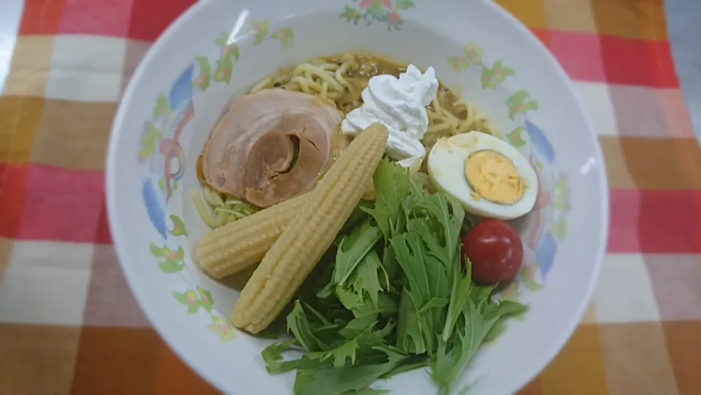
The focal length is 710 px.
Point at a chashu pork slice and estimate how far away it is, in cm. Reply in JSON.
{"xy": [271, 145], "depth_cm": 34.2}
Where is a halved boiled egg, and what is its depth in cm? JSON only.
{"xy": [484, 175], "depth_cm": 33.7}
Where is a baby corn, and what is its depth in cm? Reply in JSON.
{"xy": [309, 233], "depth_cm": 28.9}
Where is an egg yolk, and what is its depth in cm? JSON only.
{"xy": [493, 177], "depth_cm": 33.6}
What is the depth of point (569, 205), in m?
0.324
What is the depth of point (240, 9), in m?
0.336
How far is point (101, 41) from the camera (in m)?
0.365
